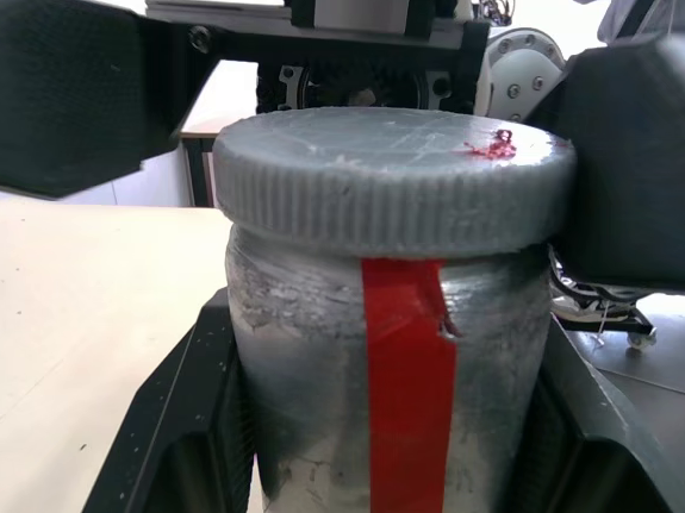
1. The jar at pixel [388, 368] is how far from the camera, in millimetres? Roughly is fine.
56 mm
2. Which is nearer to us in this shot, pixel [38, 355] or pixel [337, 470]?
pixel [337, 470]
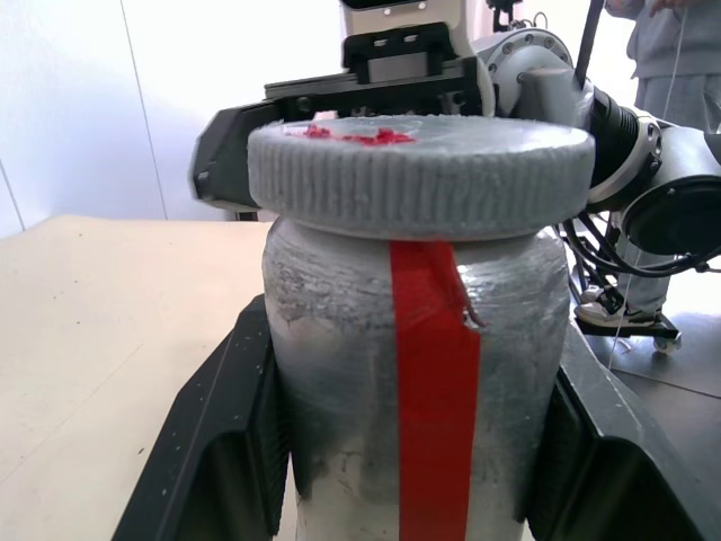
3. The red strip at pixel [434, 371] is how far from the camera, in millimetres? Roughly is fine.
57 mm
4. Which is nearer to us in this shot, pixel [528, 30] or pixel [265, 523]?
pixel [265, 523]
